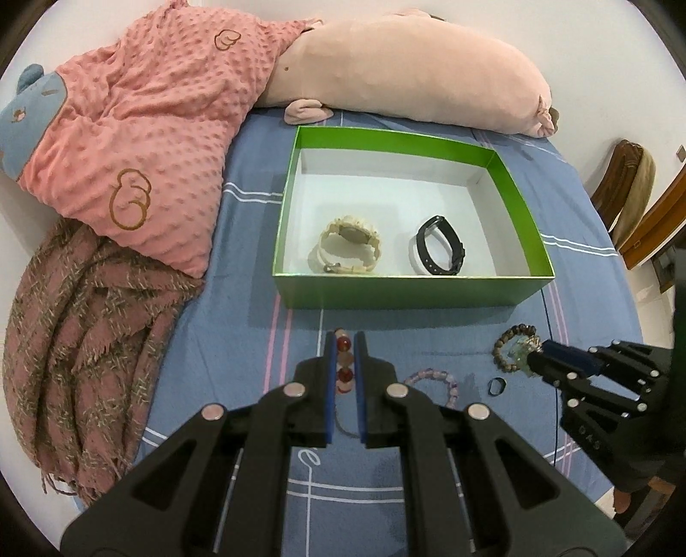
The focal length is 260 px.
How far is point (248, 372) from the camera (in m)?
0.22
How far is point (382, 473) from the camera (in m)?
0.18
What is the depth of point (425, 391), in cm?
22.4
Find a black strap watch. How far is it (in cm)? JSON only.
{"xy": [437, 221], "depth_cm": 28.3}
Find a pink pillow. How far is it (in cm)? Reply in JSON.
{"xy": [129, 157], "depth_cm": 16.8}
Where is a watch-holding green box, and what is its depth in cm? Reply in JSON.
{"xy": [394, 181], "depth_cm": 34.7}
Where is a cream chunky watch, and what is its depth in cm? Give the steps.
Location: (351, 229)
Endpoints: (317, 244), (380, 244)
Span in pixels = 380 - 317 = 63 px
Real span ~ 6.9 cm
Distance from the camera = focal length * real span / span in pixels = 260 * 6.9 / 63 = 28.5 cm
